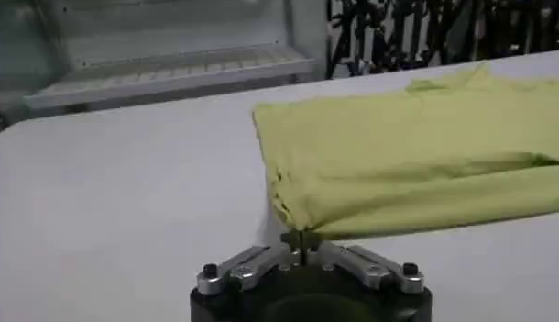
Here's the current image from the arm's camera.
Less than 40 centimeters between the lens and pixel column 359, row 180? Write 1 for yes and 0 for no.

1

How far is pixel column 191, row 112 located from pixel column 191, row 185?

Approximately 22.5 centimeters.

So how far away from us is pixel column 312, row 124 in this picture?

Roughly 41.0 centimeters.

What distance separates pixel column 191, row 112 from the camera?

49.9 centimeters.

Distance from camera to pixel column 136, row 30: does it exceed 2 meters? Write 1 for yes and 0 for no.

0

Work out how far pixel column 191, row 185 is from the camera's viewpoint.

It's about 30.7 centimeters away.

